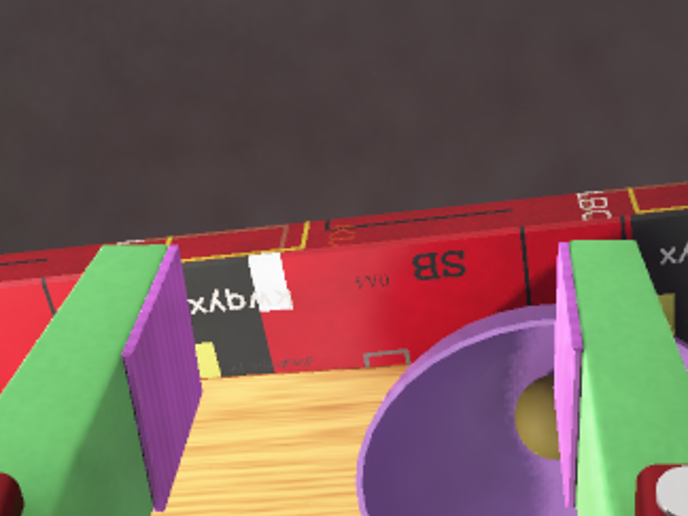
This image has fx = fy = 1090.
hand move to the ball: 0.039 m right, 0.288 m down and 0.299 m forward
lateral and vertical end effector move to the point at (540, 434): 0.040 m right and 0.293 m down
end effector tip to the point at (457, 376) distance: 0.437 m
